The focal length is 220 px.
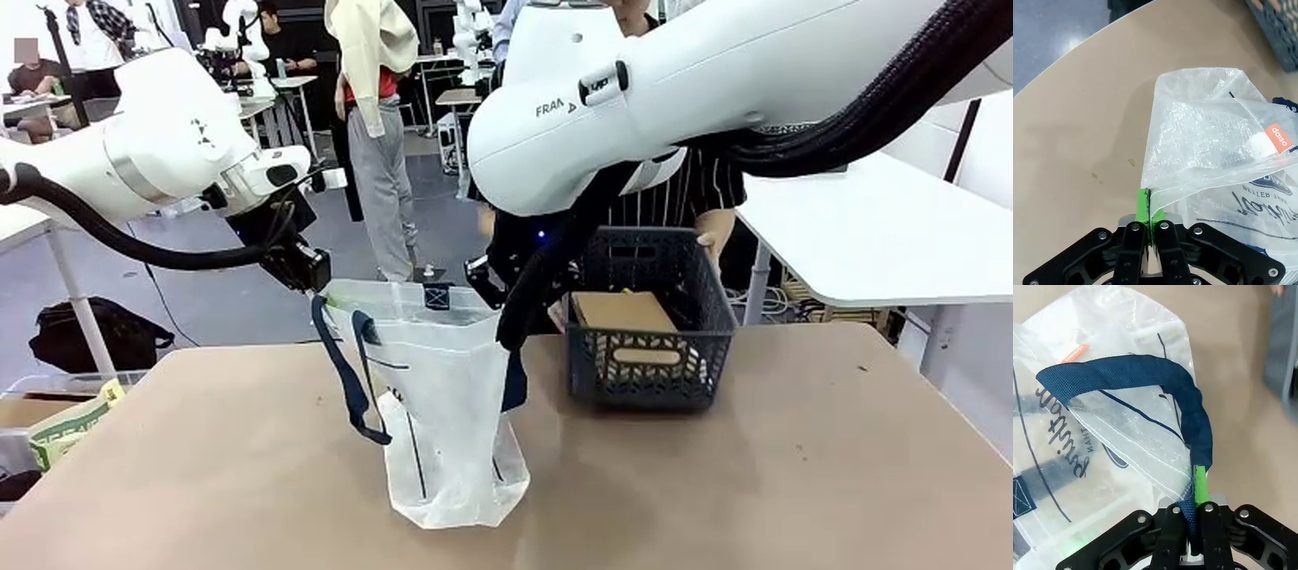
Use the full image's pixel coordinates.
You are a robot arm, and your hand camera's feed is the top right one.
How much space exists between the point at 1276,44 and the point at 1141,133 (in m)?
0.279

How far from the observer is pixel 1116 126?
31.1 centimetres

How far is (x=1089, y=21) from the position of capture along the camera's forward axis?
107.5 cm

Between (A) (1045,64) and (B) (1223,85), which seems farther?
(A) (1045,64)

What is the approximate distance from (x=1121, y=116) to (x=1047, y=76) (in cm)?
13.1

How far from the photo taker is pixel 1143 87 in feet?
1.032

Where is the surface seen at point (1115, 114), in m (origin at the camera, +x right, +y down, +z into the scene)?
(-0.059, -0.040, 0.309)

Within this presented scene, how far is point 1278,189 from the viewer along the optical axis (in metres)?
0.234

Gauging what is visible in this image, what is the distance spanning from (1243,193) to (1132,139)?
0.568 ft

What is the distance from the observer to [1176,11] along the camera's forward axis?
0.315 meters

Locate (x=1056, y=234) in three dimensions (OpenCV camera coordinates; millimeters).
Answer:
(-161, 148, 300)

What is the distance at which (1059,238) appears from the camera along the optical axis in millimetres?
301

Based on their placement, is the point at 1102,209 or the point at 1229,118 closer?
the point at 1229,118

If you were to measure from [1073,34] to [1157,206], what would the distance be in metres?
1.229

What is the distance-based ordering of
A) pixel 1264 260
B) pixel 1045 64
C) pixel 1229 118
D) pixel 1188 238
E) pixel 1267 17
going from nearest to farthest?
pixel 1264 260 < pixel 1188 238 < pixel 1229 118 < pixel 1267 17 < pixel 1045 64

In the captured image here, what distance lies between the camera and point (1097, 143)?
307 millimetres

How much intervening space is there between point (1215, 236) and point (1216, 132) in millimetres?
121

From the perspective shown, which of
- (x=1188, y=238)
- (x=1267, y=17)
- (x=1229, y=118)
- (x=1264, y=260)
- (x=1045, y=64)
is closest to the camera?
(x=1264, y=260)

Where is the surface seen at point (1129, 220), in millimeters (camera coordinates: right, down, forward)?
(-15, 44, 117)

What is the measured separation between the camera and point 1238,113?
8.05 inches

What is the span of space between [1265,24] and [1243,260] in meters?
0.364

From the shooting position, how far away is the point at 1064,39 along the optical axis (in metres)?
1.056

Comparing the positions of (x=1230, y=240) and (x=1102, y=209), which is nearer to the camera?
(x=1230, y=240)
